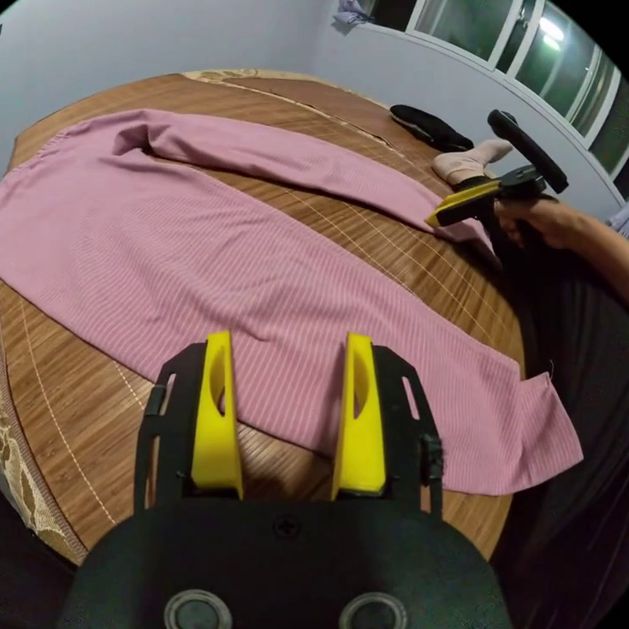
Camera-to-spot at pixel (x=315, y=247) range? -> I'd estimate 268 millimeters.
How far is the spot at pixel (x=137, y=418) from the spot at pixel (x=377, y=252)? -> About 317 millimeters apart.
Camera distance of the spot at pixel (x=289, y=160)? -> Looks like 365 millimeters.
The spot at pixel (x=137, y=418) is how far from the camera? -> It's 138 millimeters away.
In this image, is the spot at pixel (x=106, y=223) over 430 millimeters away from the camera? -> No.
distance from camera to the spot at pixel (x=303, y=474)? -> Estimated at 156 millimeters.
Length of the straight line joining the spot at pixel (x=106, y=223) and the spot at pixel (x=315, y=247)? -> It comes to 255 millimeters.
